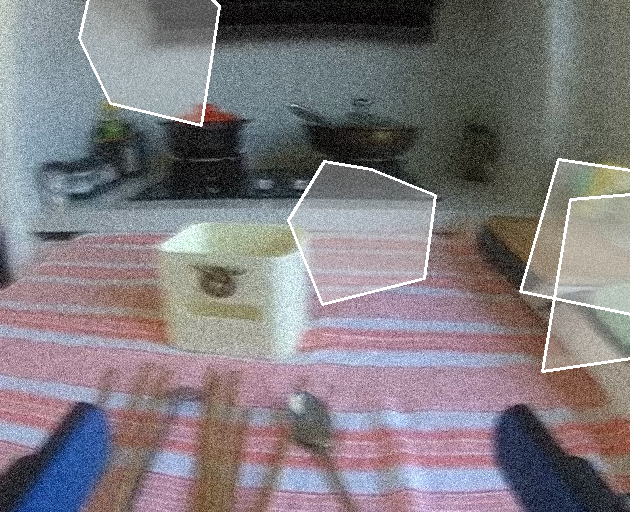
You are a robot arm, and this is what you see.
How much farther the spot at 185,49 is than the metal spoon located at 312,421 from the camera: 100.5 cm.
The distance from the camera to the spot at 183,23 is 128.6 cm.
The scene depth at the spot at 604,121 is 98.4 cm.
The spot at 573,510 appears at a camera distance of 6.7 cm.
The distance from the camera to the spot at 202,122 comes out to 114.6 cm.
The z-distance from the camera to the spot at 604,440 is 36.3 cm.
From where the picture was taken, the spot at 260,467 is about 35.9 cm away.
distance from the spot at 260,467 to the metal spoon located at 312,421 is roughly 6.4 cm
